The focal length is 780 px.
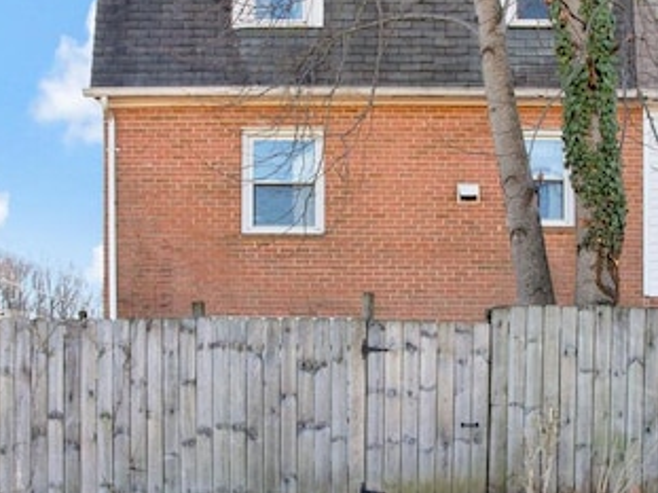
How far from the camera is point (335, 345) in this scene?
6426 millimetres

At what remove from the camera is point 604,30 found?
6642 mm

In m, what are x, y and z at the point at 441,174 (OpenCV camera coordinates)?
(1.49, -0.96, 10.25)

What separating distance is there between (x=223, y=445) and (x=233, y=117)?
5142 millimetres

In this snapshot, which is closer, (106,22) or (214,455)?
(214,455)

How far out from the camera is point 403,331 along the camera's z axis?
252 inches

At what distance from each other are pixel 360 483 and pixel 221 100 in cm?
571

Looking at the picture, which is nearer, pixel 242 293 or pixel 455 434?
pixel 455 434

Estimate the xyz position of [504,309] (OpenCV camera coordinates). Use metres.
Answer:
(1.44, 0.52, 6.35)

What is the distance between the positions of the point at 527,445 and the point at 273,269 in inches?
194

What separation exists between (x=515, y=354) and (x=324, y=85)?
517cm

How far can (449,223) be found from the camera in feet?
33.5

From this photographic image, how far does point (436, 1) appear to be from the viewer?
10675 mm

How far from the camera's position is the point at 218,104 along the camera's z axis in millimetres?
10319

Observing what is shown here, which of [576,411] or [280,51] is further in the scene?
[280,51]

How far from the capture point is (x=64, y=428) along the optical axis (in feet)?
21.7

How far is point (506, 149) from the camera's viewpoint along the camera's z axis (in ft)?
23.3

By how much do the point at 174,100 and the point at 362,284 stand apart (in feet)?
11.4

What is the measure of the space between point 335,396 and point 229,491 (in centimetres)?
116

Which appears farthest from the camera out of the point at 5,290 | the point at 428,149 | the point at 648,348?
the point at 5,290

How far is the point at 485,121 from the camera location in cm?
1023

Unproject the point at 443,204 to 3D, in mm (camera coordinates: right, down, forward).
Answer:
(1516, -564, 10232)

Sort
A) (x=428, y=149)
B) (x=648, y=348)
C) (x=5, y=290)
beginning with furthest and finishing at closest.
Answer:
(x=5, y=290)
(x=428, y=149)
(x=648, y=348)
